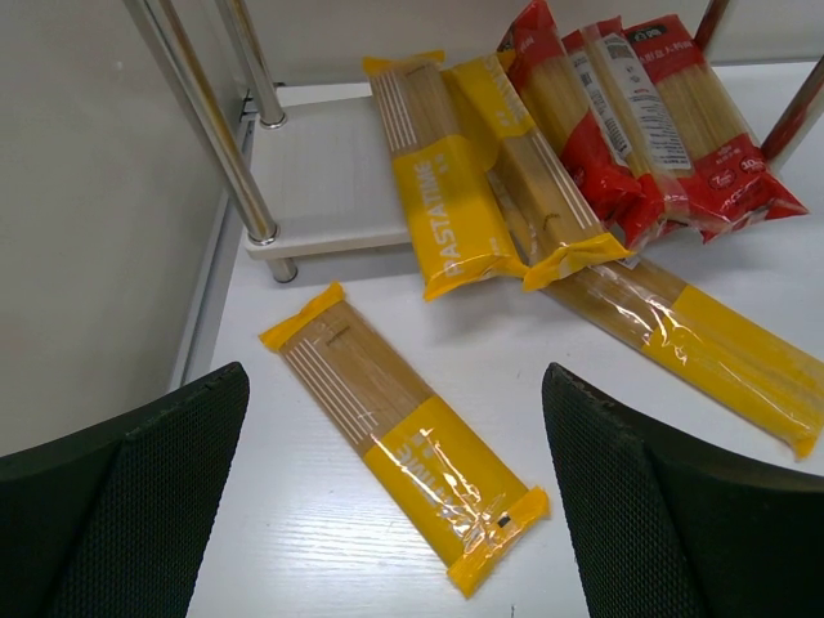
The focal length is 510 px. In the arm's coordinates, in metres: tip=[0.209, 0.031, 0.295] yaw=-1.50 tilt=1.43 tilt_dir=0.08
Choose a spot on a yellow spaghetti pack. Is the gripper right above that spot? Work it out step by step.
Yellow spaghetti pack: pixel (470, 507)
Going straight down, the gripper lands at: (428, 522)
Offset right in the image ≈ 0.032 m
Offset up in the image ≈ 0.010 m
Image right, in the arm's axes = (cos(yaw), sin(yaw)) = (cos(-1.50), sin(-1.50)) = (0.071, -0.997)
Image up, in the arm's axes = (-sin(yaw), cos(yaw)) = (0.997, 0.071)
Move = offset right × image right + offset up × image up = 0.032 × (0.071, -0.997) + 0.010 × (0.997, 0.071) = (0.012, -0.031) m
Goal = tip + move = (0.209, 0.031) + (0.012, -0.031) = (0.221, 0.000) m
Distance to move = √(0.012² + (-0.031)²) = 0.033 m
Lined up (within 0.02 m)? 0.033 ≥ 0.02, so no
